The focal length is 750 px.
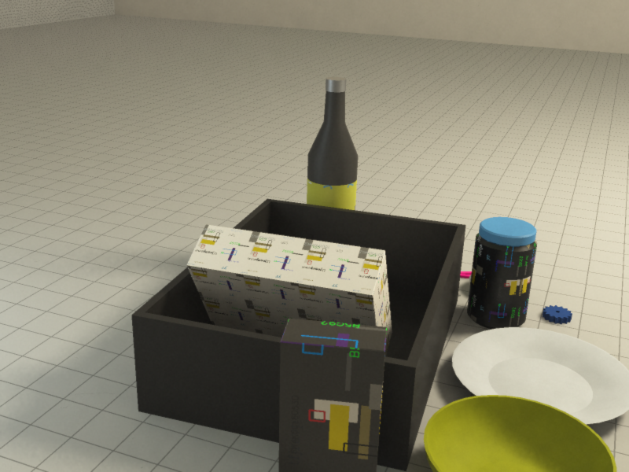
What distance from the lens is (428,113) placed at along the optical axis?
2276 mm

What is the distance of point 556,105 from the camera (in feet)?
8.010

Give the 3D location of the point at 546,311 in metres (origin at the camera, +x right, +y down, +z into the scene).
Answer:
(0.329, 0.106, 1.057)

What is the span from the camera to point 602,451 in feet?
2.353

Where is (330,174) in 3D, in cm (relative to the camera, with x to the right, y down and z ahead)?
(2.4, -9.1, 110.1)

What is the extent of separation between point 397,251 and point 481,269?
0.138m

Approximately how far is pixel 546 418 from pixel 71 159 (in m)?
1.289

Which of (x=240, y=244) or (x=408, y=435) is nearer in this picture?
(x=408, y=435)

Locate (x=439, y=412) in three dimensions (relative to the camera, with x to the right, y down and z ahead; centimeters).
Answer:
(12.7, 17.9, 75.8)

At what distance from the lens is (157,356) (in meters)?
0.789

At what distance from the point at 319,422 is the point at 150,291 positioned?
0.506 m

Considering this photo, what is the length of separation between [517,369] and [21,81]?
218.1cm

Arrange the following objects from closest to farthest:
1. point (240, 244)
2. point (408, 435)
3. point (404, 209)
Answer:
point (408, 435) < point (240, 244) < point (404, 209)

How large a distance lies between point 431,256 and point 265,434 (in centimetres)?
40.9

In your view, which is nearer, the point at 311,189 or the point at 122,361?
the point at 122,361

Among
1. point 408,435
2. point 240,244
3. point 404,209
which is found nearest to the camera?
point 408,435

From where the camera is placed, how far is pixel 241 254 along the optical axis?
2.728 feet

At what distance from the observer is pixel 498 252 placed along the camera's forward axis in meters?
0.976

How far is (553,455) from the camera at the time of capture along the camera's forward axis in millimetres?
756

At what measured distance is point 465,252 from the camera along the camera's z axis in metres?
1.270

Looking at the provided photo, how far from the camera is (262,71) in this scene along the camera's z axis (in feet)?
9.443

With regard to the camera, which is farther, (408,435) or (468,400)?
(468,400)

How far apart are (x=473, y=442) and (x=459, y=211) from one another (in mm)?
750
